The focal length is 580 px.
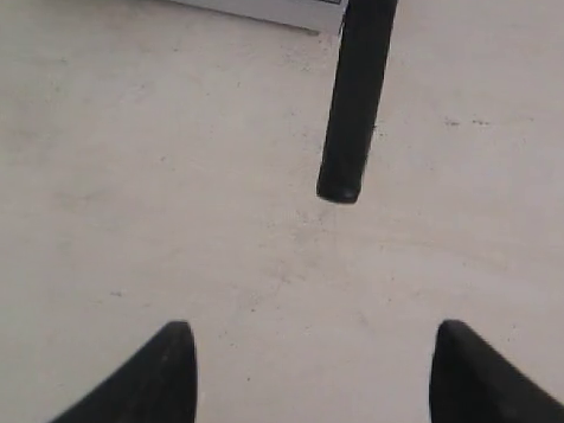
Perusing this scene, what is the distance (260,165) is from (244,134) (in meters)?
0.019

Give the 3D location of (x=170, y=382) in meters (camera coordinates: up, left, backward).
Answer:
(-0.028, 0.018, -0.098)

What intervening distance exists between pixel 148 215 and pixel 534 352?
8.64 inches

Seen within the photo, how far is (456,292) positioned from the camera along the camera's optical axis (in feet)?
1.021

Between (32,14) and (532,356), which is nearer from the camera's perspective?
(532,356)

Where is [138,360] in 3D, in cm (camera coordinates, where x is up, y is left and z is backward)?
(-2.5, 2.4, -9.9)

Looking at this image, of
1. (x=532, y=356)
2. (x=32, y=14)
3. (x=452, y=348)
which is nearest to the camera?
(x=452, y=348)

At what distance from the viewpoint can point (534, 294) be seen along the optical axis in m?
0.311

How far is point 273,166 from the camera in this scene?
31.9 centimetres

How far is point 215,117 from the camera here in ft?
1.056

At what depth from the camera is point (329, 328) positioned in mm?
310

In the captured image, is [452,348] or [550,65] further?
[550,65]

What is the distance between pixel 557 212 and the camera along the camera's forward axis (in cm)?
31.5

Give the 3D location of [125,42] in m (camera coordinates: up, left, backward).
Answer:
(0.093, 0.086, -0.327)

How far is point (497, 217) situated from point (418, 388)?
0.101 metres

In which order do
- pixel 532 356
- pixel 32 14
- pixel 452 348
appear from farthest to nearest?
pixel 32 14 > pixel 532 356 > pixel 452 348

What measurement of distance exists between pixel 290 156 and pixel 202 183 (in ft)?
0.164

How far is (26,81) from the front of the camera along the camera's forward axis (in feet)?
1.066

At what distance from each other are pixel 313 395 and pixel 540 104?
20.3 cm

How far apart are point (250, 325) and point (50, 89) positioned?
0.166m

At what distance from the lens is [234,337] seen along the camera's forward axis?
31.1 cm

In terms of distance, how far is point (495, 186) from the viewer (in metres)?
0.316
